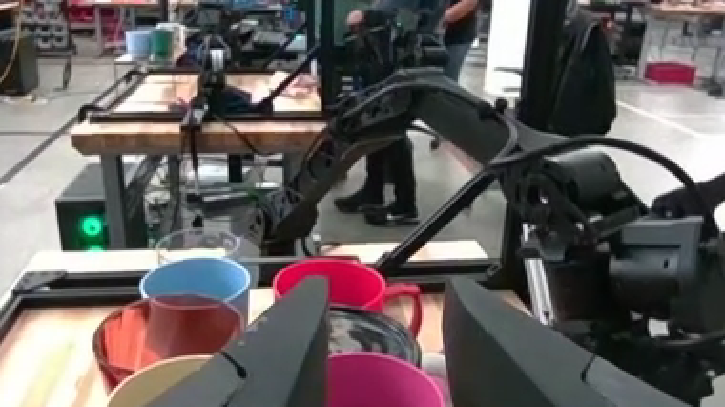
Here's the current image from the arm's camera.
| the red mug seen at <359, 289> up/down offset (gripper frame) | down: 18 cm |
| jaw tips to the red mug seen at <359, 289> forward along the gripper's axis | 34 cm |
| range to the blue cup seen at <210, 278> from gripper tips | 38 cm |
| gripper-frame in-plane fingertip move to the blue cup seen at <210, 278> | left: 11 cm, down: 16 cm |
